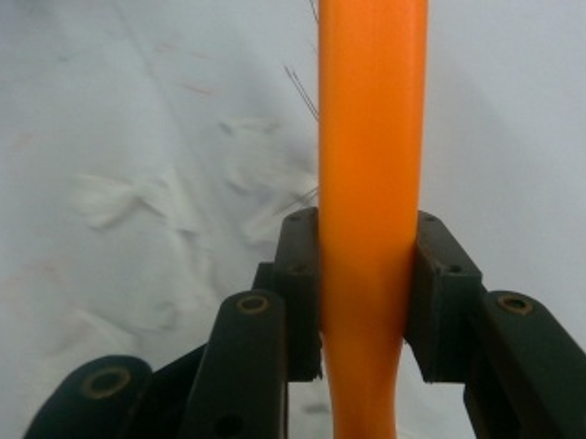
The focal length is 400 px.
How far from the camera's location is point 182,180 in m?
0.222

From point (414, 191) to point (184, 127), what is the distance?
17.9 cm

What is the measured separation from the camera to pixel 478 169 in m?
0.217

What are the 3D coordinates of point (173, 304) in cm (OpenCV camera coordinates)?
(-5.7, 4.1, 19.7)

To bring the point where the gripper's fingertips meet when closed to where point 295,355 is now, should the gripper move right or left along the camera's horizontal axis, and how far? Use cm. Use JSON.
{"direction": "left", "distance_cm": 1.7}

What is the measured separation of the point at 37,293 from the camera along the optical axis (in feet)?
0.681

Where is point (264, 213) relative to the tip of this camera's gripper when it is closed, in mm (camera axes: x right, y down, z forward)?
(-32, -10, 104)

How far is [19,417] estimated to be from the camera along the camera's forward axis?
0.630 ft

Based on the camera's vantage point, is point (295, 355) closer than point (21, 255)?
Yes

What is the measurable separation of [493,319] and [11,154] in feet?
0.838

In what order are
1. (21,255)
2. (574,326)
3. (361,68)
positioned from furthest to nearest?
(21,255), (574,326), (361,68)

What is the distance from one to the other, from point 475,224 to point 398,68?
157mm

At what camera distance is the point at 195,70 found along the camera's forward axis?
9.55 inches

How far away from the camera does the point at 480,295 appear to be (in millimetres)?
72

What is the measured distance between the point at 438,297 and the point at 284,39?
217 mm

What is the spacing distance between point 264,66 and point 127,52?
0.084 meters

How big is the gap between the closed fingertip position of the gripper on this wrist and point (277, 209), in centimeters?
10.8

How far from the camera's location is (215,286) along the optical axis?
20.1cm

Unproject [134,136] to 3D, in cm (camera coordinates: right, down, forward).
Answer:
(-8.9, -4.7, 23.1)

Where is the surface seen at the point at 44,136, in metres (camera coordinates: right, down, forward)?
(-0.138, -0.047, 0.232)

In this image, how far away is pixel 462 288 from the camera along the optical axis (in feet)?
0.237

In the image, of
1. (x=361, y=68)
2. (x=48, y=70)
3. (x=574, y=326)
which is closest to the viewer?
(x=361, y=68)

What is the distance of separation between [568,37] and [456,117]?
10.0 cm

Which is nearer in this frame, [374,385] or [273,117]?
[374,385]

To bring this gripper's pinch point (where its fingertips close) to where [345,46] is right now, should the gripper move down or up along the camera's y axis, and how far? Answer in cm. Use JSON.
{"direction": "up", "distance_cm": 4.0}

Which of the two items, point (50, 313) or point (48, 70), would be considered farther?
point (48, 70)

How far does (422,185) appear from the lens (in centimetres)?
21.5
